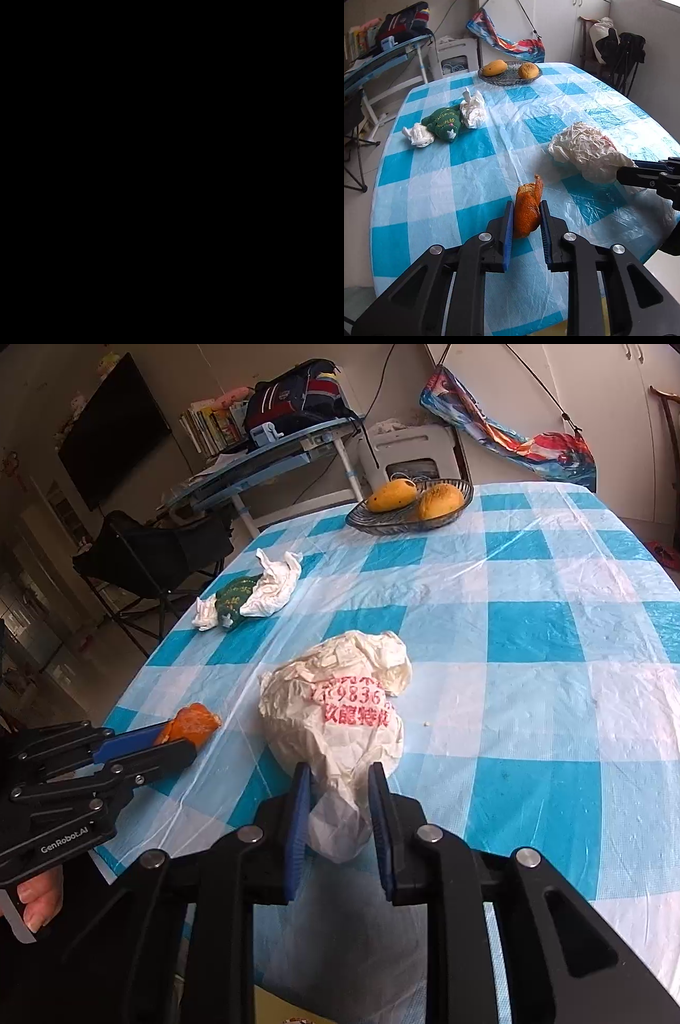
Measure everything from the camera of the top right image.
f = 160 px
Q: How much is the width of the orange peel @ (529, 197)? Reply in plain English.
A: The true width of the orange peel @ (529, 197) is 1.7 centimetres.
Q: Compare the depth of the orange peel @ (529, 197) and the checked table @ (471, 146). Which is farther? Reply in plain English.
A: Between the checked table @ (471, 146) and the orange peel @ (529, 197), the one that lies farther from the camera is the checked table.
